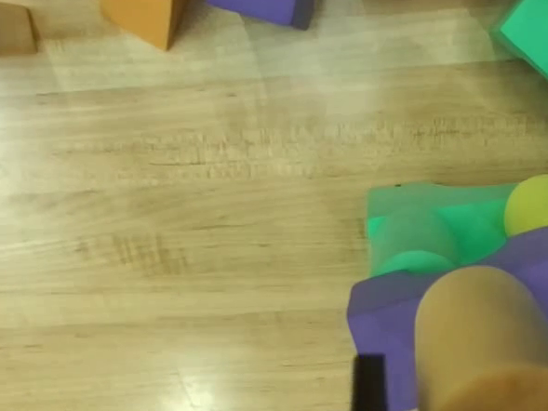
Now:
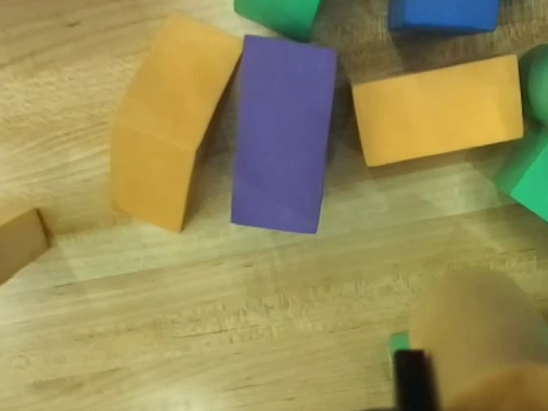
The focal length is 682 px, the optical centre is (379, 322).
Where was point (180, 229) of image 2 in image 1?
[166, 46]
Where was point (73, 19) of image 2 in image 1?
out of view
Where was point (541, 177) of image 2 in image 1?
[535, 11]
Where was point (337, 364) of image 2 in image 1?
[313, 213]
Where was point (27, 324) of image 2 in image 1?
[7, 132]
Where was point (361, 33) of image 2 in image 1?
out of view
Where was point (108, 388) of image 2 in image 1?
[82, 210]
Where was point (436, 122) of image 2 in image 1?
out of view
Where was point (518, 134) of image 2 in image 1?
out of view
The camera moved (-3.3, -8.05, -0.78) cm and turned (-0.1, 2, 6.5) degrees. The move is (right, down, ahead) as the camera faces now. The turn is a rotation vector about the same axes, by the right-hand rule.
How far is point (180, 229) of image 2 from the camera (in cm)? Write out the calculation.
In image 1: (166, 46)
Lens distortion: small
Corrected for the turn = (166, 46) rotated by (0.1, -2, -6.5) degrees = (109, 69)
Shift in y = 69 - 229 = -160 px
Pixels from centre = 69 - 322 = -253 px
Depth = (focal length × move down - pixels from centre × move ahead) / shift = (682 × (-8.05) - (-253) × (-0.78)) / (-160) = (-5490.1 - 197.34) / (-160) = -5687.44 / (-160) = 35.5 cm
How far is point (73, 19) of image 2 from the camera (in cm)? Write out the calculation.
In image 1: out of view, so can't triangulate
Depth ≈ 32.0 cm
